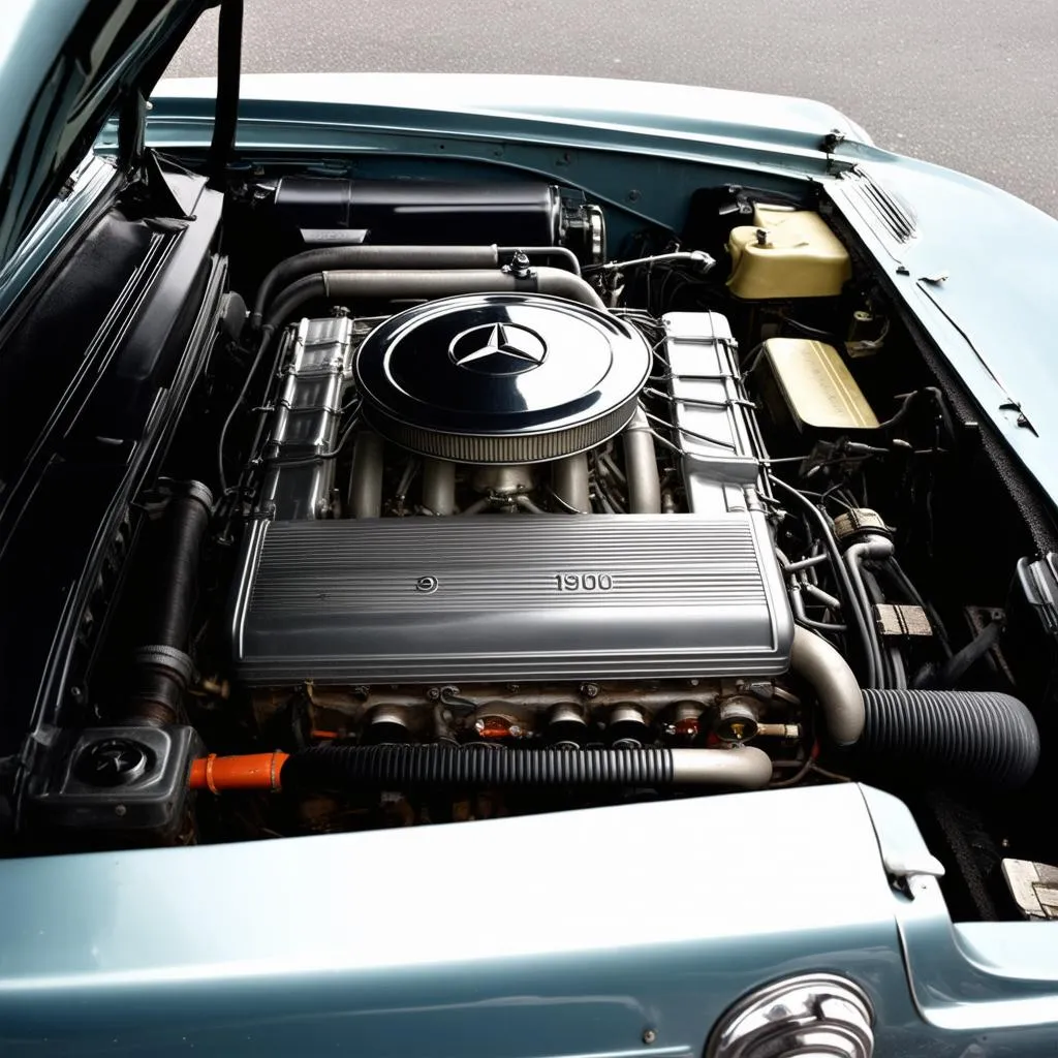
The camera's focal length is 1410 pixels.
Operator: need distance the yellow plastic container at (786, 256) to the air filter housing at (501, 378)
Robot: 0.66 m
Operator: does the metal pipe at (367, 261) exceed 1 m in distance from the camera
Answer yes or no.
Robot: yes
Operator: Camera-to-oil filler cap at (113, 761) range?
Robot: 1.33 m
